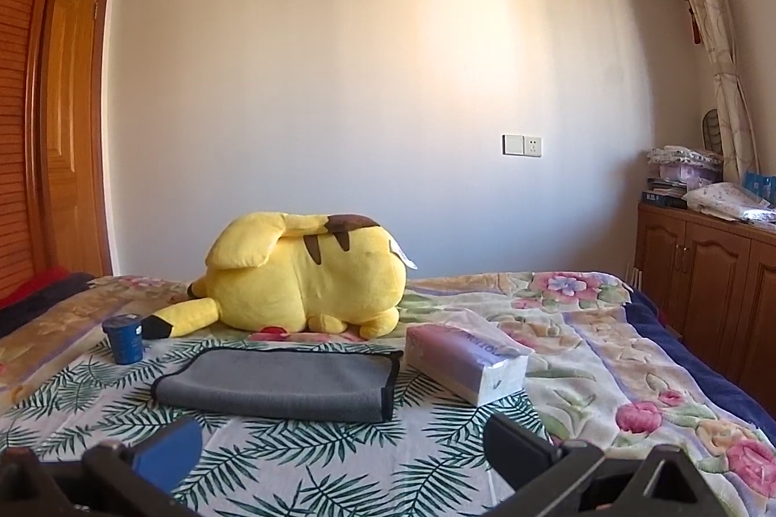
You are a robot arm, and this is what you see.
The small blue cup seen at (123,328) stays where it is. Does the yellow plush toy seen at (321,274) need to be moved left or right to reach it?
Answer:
left
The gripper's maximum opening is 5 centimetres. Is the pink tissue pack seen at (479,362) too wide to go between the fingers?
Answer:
yep
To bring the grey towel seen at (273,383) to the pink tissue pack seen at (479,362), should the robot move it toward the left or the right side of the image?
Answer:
right
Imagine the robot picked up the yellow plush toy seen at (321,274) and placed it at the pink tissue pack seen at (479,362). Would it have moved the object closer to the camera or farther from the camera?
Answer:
closer
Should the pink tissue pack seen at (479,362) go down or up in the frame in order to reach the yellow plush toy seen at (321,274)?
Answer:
up
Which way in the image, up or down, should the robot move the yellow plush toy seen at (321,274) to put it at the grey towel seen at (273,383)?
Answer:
down
